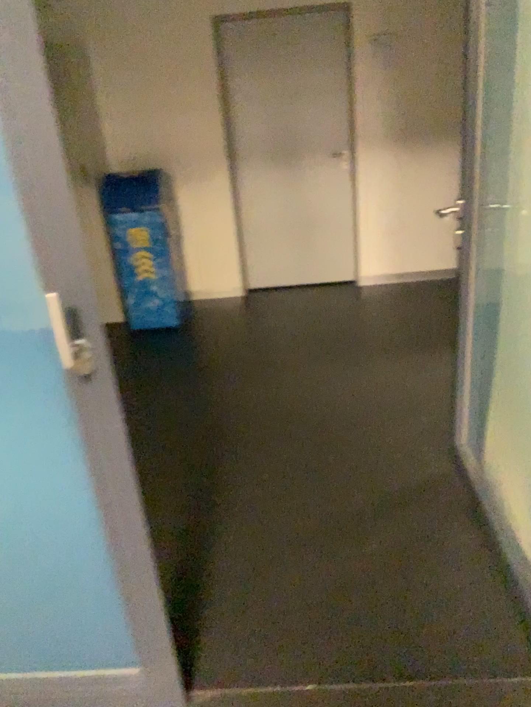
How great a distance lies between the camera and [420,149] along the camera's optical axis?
442 cm

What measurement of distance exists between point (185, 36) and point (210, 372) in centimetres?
247

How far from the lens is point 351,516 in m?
2.19

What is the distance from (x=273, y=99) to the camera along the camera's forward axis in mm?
4434

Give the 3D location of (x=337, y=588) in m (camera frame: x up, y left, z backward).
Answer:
(-0.77, -0.23, -1.86)

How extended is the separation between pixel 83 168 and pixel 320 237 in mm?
1905

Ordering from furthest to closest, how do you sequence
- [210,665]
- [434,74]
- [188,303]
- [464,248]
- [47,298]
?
1. [188,303]
2. [434,74]
3. [464,248]
4. [210,665]
5. [47,298]

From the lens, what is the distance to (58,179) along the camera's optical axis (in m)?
1.01

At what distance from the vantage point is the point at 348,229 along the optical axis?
4.78 m

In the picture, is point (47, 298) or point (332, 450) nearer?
point (47, 298)

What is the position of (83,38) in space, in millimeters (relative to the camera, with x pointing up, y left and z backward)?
(2114, 1246, -4066)

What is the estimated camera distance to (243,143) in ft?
15.0

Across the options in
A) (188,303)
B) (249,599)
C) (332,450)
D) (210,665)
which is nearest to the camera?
(210,665)

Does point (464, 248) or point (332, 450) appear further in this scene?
point (332, 450)

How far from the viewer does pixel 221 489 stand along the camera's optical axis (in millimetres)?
2426

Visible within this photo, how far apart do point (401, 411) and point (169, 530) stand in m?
1.28

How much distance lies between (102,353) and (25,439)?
31cm

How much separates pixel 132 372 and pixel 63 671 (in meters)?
2.19

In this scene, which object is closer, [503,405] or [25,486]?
[25,486]

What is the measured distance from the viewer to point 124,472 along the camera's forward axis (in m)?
1.24

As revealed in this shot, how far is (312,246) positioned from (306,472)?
275cm

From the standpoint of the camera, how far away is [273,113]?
447 centimetres

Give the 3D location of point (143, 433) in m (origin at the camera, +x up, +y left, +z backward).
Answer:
(-0.43, 0.59, -2.91)
